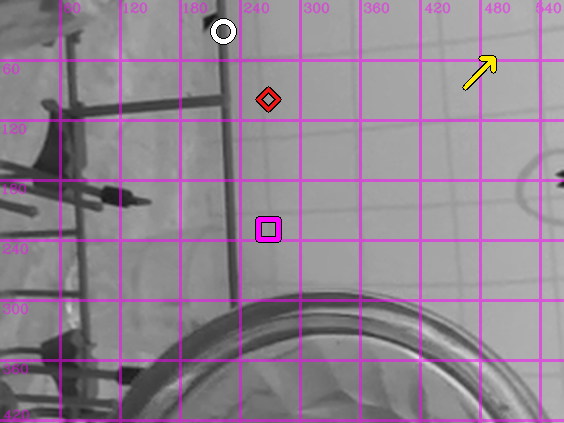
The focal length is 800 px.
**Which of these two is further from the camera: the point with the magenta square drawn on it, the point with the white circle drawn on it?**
That's the point with the magenta square drawn on it.

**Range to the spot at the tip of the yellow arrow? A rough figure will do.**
It's roughly 0.68 meters from the lens.

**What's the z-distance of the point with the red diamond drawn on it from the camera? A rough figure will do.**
That's 0.76 meters.

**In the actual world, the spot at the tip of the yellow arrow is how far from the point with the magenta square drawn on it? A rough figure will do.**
0.26 meters or so.

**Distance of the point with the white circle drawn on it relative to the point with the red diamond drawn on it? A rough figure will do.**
Approximately 0.40 meters.

